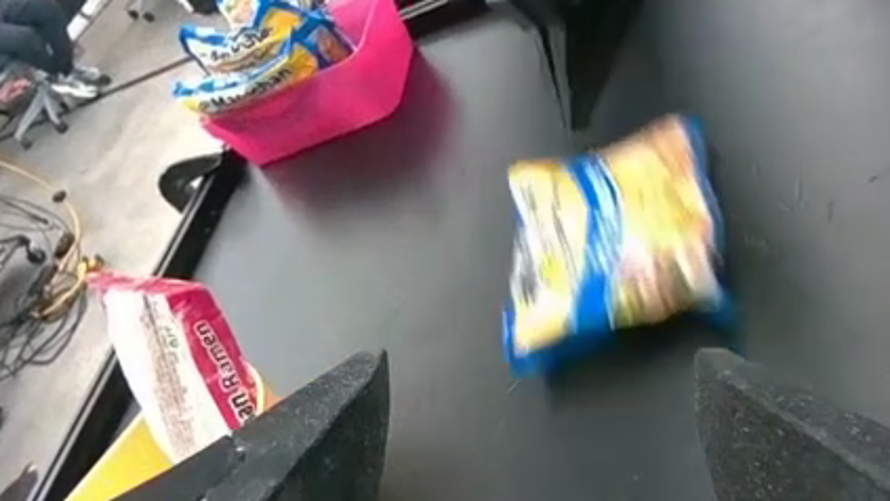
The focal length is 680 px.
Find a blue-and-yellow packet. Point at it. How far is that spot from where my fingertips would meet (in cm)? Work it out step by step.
Where the fingertips would meet: pixel (544, 378), depth ~ 11.0 cm
Blue-and-yellow packet: pixel (617, 259), depth ~ 32.5 cm
Ahead = object depth - fingertip depth = 32.5 - 11.0 = 21.5 cm
Right of the fingertips ~ 5.5 cm
Down from the fingertips ~ -1.9 cm
Total distance = sqrt(ahead**2 + right**2 + down**2) = sqrt(21.5**2 + 5.5**2 + (-1.9)**2) = 22.3 cm
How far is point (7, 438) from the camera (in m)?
2.312
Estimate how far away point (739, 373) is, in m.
0.095
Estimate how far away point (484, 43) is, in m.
0.579
